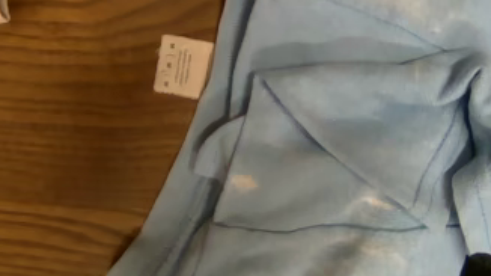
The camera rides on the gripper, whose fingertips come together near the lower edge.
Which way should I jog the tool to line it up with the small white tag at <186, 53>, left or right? left
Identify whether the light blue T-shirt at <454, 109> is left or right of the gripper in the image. right
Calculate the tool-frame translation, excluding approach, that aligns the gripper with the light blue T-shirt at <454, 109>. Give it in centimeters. 9.3 cm right / 2.1 cm down
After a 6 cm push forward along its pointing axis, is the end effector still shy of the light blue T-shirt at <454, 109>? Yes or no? yes
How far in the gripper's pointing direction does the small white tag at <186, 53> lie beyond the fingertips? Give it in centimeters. 14.0 cm
